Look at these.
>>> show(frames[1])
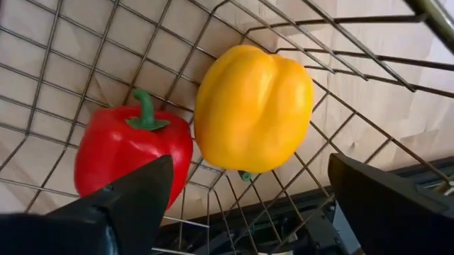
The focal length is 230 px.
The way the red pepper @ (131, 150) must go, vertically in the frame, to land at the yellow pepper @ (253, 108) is up.
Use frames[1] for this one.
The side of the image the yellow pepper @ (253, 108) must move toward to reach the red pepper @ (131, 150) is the left.
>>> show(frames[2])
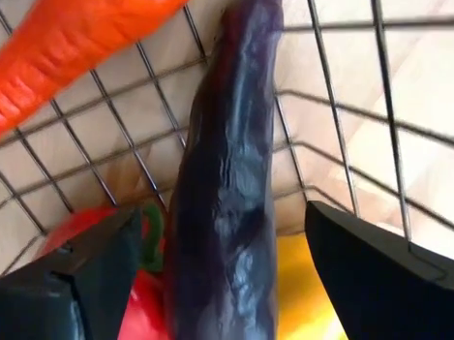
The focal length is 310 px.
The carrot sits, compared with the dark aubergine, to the left in the photo.
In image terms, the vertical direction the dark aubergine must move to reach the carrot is up.
